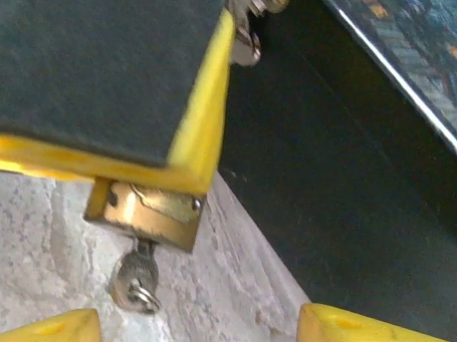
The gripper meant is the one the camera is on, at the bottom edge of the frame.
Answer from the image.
sideways and vertical correction to aim the gripper at the key at (136, 273) (m)? Use signs: + is right and up.
Answer: (-0.015, 0.012)
